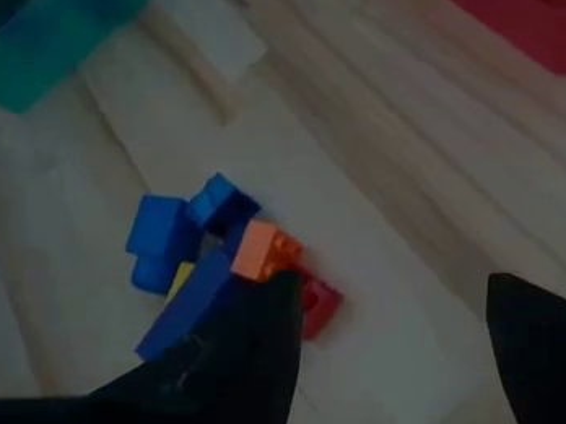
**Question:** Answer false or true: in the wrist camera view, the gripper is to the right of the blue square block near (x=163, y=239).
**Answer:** true

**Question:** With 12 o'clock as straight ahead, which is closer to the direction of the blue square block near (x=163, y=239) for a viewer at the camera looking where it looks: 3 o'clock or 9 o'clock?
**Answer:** 9 o'clock

